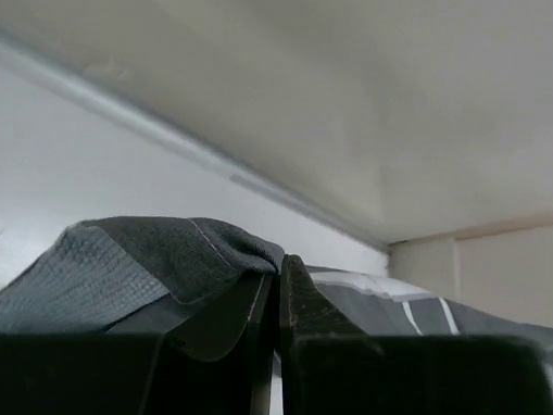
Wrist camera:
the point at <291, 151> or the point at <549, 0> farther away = point at <291, 151>
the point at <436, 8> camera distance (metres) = 0.360
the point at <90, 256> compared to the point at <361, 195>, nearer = point at <90, 256>
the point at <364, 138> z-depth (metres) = 0.583
